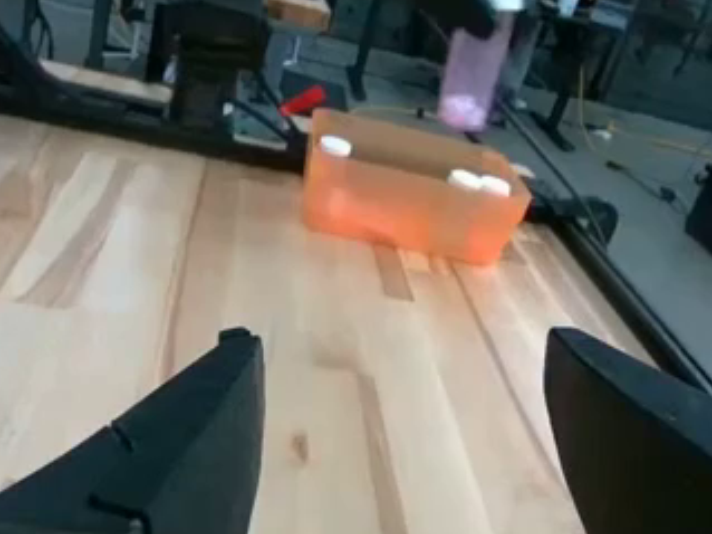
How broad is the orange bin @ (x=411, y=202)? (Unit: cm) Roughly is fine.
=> My estimate is 18 centimeters.
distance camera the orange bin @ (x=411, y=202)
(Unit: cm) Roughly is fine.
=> About 57 centimeters from the camera.
